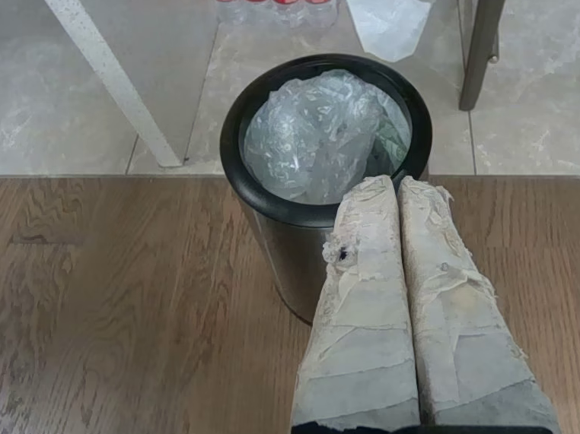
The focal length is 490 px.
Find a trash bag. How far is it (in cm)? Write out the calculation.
Location: (329, 135)
Edges: (252, 173), (393, 99)
Apparent size = sqrt((393 - 252)^2 + (173 - 99)^2) = 159 px
Real size: about 17.1 cm
Depth = focal length * real size / apparent size = 490 * 17.1 / 159 = 52.7 cm
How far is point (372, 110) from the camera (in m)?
0.522
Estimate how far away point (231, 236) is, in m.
0.810
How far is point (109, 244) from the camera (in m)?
0.815
